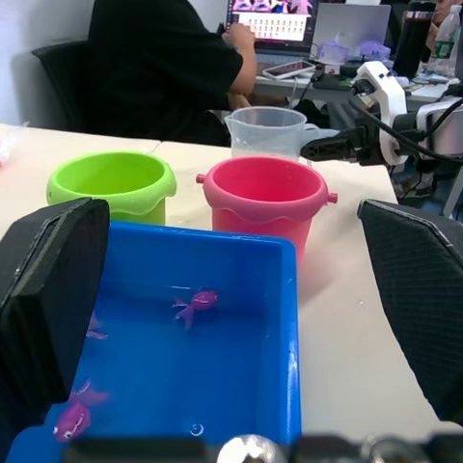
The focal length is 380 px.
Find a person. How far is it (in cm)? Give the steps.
Position in the image: (171, 58)
Edge pixels: (85, 62), (255, 77)
Span in the image = √((255 - 85)² + (77 - 62)²) = 171 px
Physical span ≈ 44.8 cm
Depth = focal length × physical span / span in the image = 380 × 44.8 / 171 = 99.6 cm
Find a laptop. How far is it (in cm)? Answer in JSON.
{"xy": [277, 22], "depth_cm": 127.5}
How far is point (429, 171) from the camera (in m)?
0.439
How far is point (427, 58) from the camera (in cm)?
128.6
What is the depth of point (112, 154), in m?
0.404
